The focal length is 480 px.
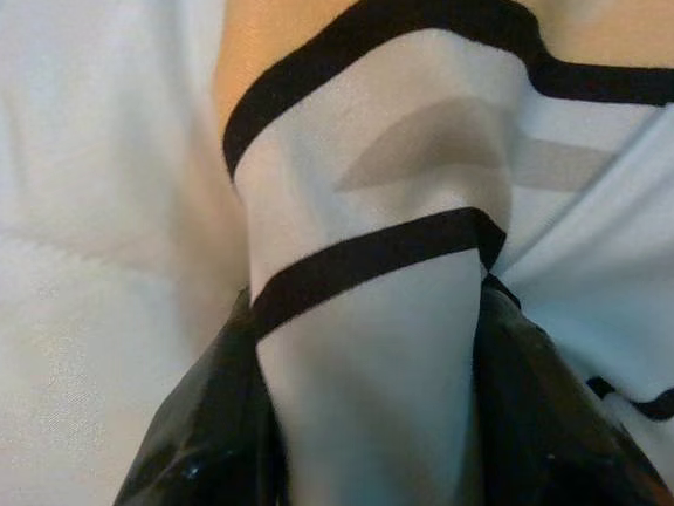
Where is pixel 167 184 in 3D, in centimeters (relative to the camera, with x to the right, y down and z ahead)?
(-3.2, -1.3, 9.1)

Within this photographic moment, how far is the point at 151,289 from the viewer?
3.72 inches

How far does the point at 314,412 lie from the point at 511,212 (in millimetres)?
48

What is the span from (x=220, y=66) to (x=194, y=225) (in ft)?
0.101

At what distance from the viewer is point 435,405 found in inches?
2.51

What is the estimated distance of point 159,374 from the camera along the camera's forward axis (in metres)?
0.095

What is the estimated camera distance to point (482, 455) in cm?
6.6

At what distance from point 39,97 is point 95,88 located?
11mm

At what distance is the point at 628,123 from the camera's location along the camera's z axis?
0.256 ft

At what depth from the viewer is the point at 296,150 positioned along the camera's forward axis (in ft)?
0.212

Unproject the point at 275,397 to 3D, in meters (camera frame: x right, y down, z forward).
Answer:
(-0.008, 0.019, 0.063)

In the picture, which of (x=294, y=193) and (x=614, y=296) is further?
(x=614, y=296)

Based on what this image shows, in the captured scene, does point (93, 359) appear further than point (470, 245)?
Yes

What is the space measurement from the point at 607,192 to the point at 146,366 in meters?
0.092

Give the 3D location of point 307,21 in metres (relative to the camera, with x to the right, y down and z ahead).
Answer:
(-0.004, -0.031, 0.064)

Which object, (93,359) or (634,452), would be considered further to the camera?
(93,359)

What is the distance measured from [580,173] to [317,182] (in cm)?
4.7

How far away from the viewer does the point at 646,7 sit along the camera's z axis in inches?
2.92

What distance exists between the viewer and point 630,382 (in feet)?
0.301

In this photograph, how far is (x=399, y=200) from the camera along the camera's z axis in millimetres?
65

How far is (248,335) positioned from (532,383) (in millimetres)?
39
